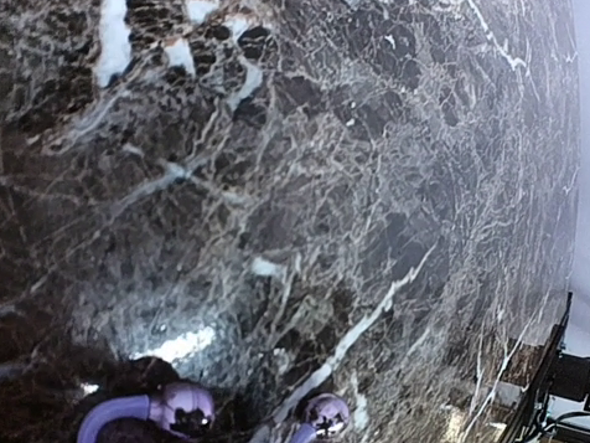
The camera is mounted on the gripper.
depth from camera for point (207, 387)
About 8.5 cm.
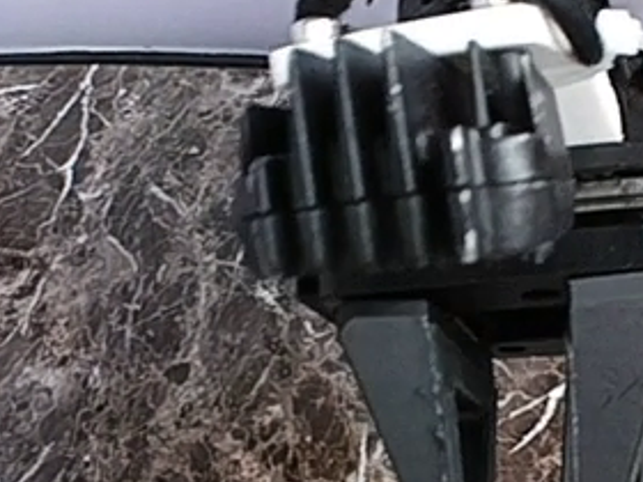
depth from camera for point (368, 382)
About 15.3 cm.
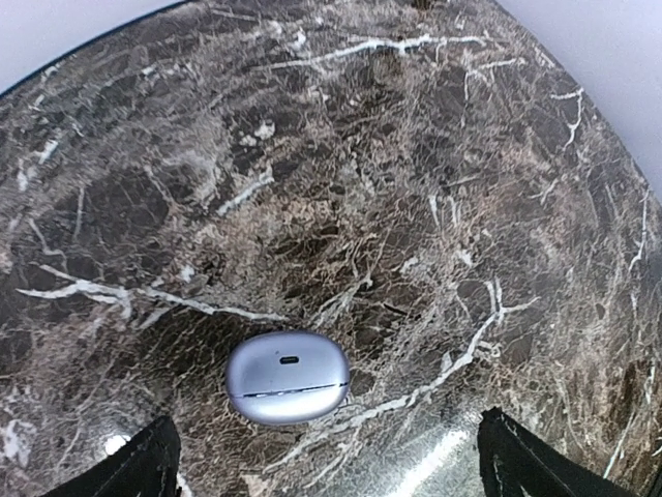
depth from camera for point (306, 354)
About 16.8 cm.
